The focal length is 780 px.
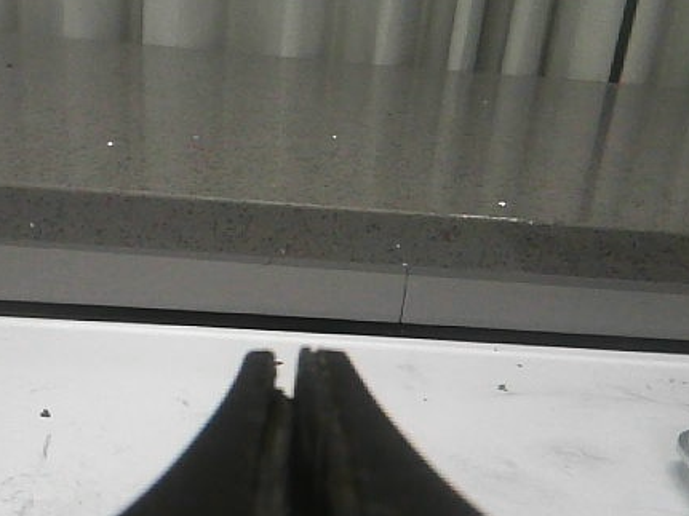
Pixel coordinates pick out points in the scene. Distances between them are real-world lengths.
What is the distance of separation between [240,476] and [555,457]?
40.4 cm

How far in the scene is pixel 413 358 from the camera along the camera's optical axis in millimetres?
540

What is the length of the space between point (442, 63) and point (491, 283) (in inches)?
22.43

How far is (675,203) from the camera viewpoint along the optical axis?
60.8cm

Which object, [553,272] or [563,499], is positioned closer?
[563,499]

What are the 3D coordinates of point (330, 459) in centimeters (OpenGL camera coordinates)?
(-0.2, -2.3, -9.0)

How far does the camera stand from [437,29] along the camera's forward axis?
3.409 ft

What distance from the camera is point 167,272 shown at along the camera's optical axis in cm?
53.8

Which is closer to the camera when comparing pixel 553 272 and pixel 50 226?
pixel 50 226

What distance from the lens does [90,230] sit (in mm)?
517

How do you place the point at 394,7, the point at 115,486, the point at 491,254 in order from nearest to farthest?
the point at 115,486
the point at 491,254
the point at 394,7

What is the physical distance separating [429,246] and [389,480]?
0.460 m

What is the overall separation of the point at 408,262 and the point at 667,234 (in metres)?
0.174

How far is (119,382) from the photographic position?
1.553 ft

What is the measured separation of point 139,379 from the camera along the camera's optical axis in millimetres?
480

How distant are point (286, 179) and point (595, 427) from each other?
10.28 inches

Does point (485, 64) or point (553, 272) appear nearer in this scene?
point (553, 272)

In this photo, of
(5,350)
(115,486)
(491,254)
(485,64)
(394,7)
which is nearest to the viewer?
(115,486)

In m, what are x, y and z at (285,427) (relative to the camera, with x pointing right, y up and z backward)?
(-0.008, -0.022, -0.104)

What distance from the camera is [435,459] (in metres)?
0.440

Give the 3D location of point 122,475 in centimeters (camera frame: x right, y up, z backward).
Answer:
(-11.3, -11.0, -39.8)

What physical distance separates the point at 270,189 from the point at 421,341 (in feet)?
0.499

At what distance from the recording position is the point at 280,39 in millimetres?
1055
